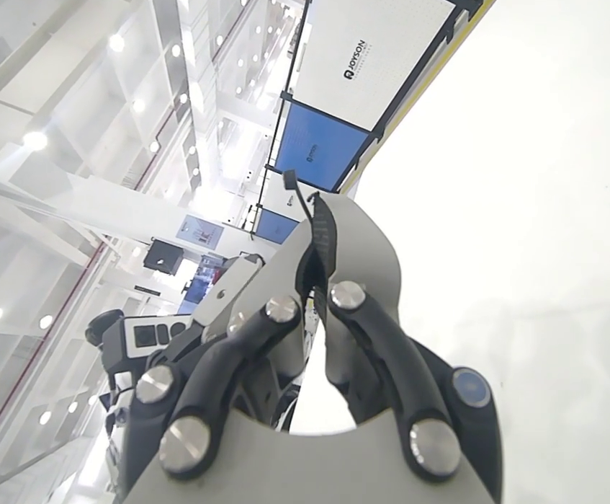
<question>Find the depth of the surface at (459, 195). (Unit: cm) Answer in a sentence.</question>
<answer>Measured from the camera, the surface at (459, 195) is 30 centimetres away.</answer>
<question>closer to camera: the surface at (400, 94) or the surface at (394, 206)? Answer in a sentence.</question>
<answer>Of the surface at (400, 94) and the surface at (394, 206), nearest the camera position is the surface at (394, 206).</answer>
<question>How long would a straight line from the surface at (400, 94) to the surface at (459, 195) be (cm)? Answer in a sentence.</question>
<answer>The straight-line distance between the surface at (400, 94) and the surface at (459, 195) is 277 centimetres.</answer>
